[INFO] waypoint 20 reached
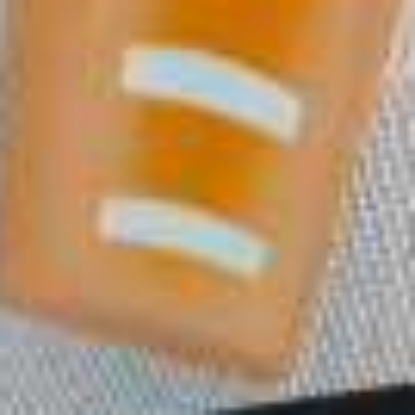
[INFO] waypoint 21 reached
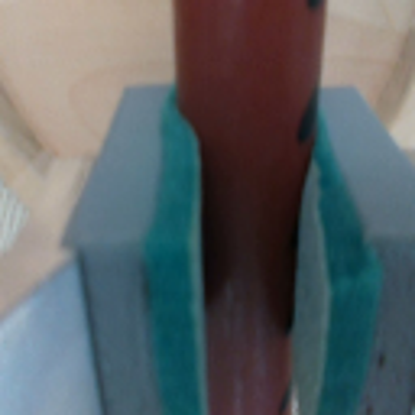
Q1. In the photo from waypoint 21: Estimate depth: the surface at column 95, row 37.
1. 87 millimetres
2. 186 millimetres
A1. 1.

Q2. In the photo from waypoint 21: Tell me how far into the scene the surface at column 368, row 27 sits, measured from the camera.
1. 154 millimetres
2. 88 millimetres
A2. 2.

